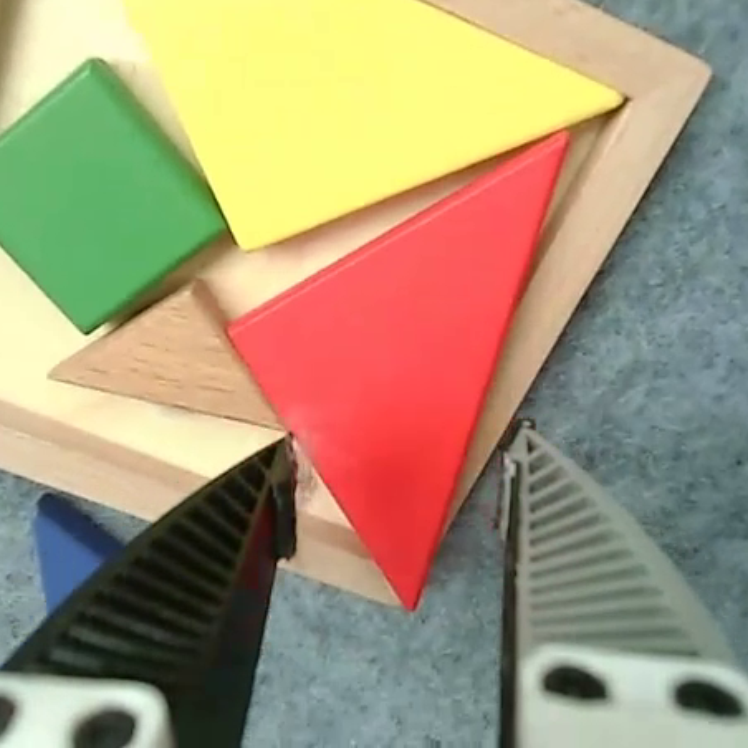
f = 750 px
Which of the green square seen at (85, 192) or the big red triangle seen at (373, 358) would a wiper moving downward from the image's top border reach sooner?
The green square.

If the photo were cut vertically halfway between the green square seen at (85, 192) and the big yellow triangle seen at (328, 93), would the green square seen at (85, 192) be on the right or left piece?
Left.

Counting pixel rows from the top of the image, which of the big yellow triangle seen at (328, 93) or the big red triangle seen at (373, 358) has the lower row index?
The big yellow triangle.

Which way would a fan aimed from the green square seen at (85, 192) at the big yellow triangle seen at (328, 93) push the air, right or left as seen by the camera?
Right.

